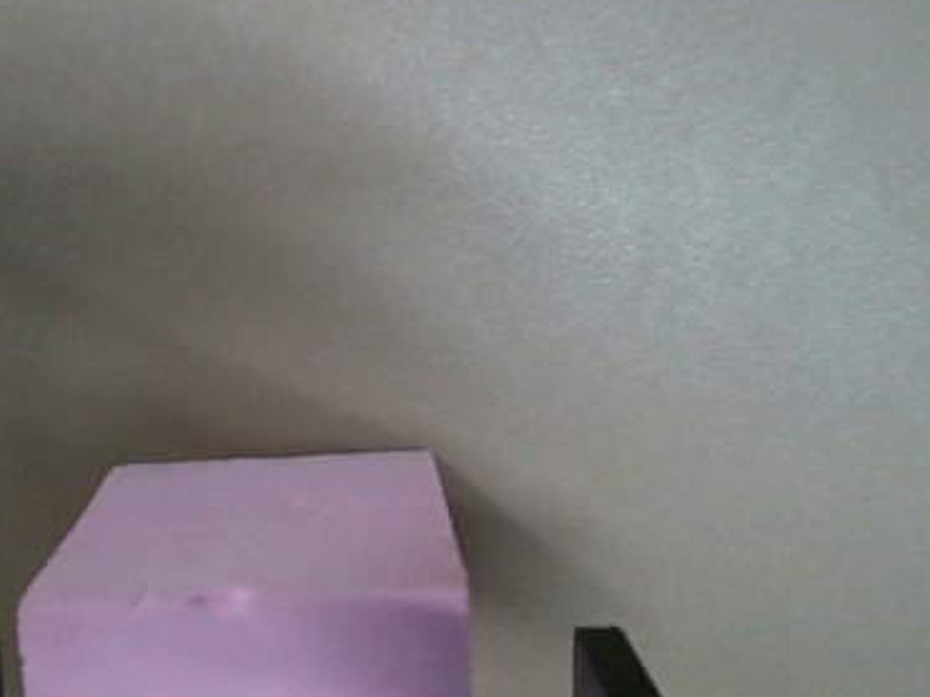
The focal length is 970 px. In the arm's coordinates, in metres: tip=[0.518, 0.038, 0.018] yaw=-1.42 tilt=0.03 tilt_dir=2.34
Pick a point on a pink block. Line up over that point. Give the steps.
Pink block: pixel (246, 688)
Spot straight below the gripper: (290, 642)
Error right in the picture ≈ -0.002 m
Error up in the picture ≈ 0.012 m, after correcting for the viewing angle (in raw pixels, the point is below the landing spot)
Picture right, in the arm's axes = (cos(yaw), sin(yaw)) = (cos(-1.42), sin(-1.42)) = (0.150, -0.989)
Picture up, in the arm's axes = (-sin(yaw), cos(yaw)) = (0.989, 0.150)
Move = error right × picture right + error up × picture up = -0.002 × (0.150, -0.989) + 0.012 × (0.989, 0.150) = (0.012, 0.004) m
Goal = tip + move = (0.518, 0.038) + (0.012, 0.004) = (0.530, 0.042) m
Distance to move = √(0.012² + 0.004²) = 0.013 m
Lined up already (within 0.02 m)? 0.013 < 0.02, so yes
